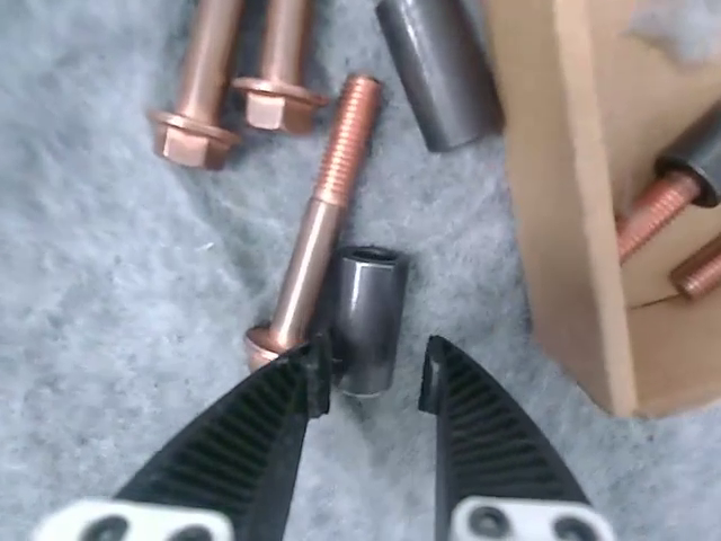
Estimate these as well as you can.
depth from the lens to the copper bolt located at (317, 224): 5 in.
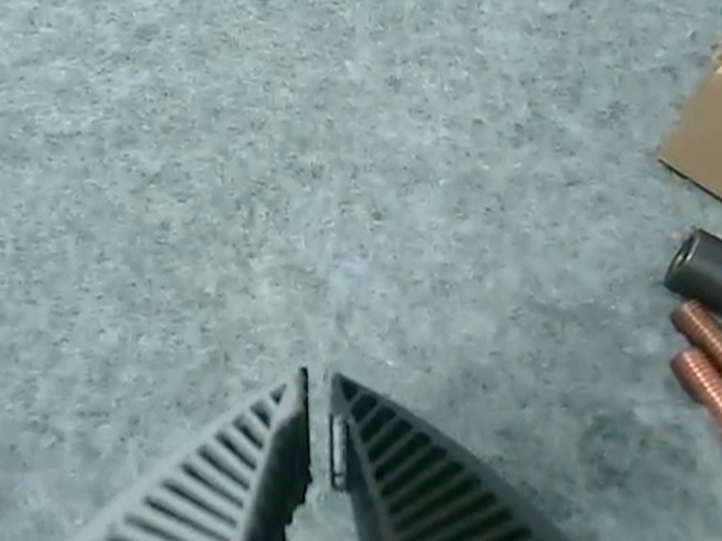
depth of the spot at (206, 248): 8 in.
